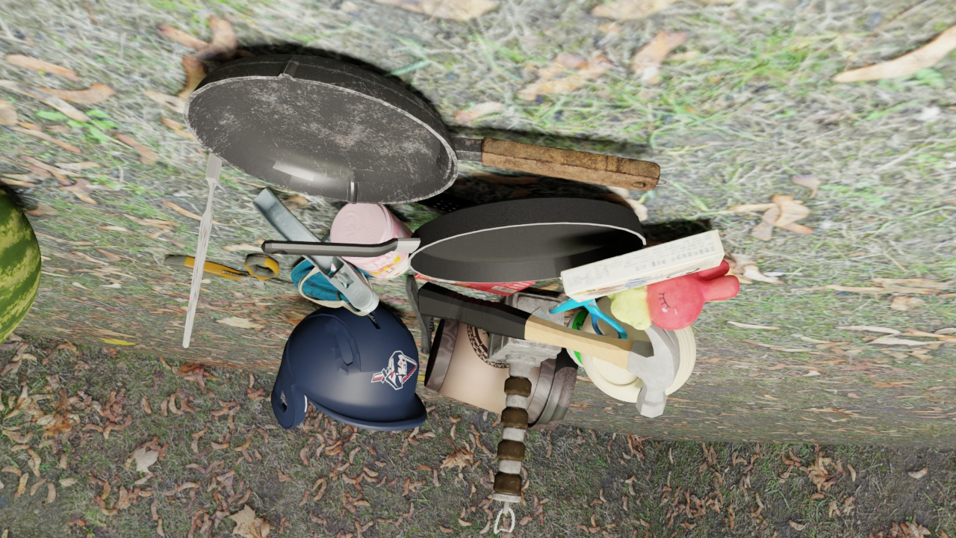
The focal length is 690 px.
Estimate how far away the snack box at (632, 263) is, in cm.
67.1
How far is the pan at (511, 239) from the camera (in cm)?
63.4
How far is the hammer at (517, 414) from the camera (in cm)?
96.4
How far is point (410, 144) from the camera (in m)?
0.496
